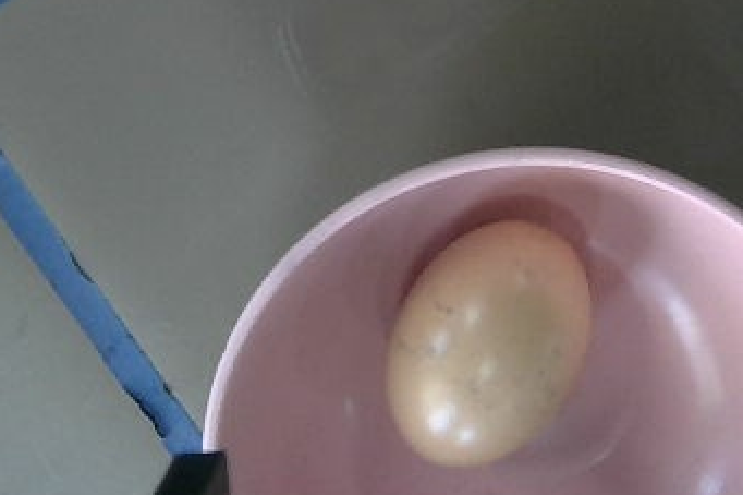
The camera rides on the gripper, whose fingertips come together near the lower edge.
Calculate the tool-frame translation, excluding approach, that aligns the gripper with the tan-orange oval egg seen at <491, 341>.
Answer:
0.4 centimetres to the left; 0.2 centimetres up.
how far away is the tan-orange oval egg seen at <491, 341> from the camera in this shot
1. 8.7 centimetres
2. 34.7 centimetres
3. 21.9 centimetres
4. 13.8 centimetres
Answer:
3
